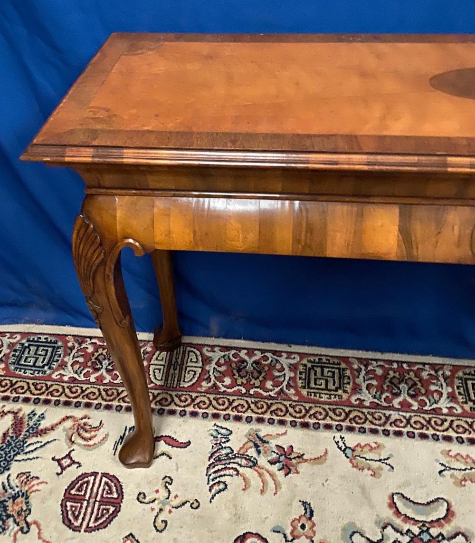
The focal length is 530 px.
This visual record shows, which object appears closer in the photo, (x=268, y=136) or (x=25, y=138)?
(x=268, y=136)

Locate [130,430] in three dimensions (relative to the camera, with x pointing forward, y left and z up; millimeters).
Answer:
(1140, 232, -343)

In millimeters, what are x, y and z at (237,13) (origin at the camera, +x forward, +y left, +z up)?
(1010, 0, 496)

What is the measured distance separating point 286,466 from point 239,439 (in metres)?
0.12

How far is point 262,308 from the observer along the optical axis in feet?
4.45

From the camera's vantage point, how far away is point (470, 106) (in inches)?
27.9

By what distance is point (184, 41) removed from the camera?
3.14 feet

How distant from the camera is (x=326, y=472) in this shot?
1050 mm

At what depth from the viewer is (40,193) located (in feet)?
4.03

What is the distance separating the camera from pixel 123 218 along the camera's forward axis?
2.39ft

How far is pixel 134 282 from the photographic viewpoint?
1.35 meters

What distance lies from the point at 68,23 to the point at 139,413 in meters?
0.78

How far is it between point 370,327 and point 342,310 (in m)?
0.08

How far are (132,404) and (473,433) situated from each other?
72cm

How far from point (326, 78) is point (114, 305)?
0.48 m

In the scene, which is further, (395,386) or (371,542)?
(395,386)

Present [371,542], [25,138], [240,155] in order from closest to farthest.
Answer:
[240,155] → [371,542] → [25,138]

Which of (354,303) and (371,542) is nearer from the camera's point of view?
(371,542)

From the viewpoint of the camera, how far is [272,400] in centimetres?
120

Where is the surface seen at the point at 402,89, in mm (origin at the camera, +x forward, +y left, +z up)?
(761, -238, 264)

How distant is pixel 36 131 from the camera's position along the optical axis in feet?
3.83

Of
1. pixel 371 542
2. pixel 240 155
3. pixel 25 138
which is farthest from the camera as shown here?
pixel 25 138

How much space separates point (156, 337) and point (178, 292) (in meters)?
0.13
